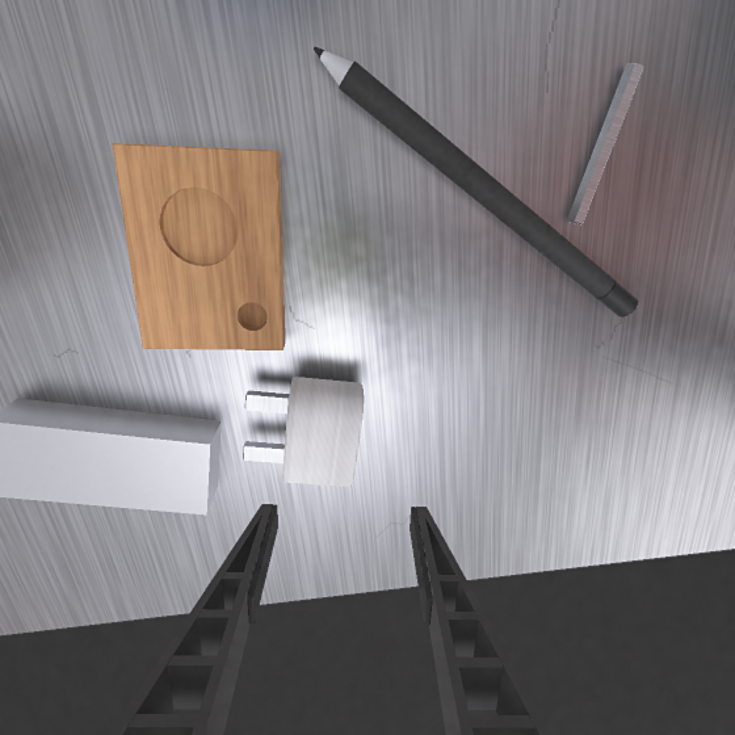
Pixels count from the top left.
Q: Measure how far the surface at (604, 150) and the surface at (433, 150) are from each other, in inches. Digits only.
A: 2.3
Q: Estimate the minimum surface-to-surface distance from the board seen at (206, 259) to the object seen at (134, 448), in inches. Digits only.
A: 1.2
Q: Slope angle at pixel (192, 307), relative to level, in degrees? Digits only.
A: 0
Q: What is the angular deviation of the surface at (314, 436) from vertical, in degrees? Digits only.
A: 90
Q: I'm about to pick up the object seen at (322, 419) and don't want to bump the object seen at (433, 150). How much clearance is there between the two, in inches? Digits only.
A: 3.0
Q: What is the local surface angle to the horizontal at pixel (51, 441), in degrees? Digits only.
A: 0
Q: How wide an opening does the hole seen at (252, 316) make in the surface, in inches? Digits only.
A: 0.4
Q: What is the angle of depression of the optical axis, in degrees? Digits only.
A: 68
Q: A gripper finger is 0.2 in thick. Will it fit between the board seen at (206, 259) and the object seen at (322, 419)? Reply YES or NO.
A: YES
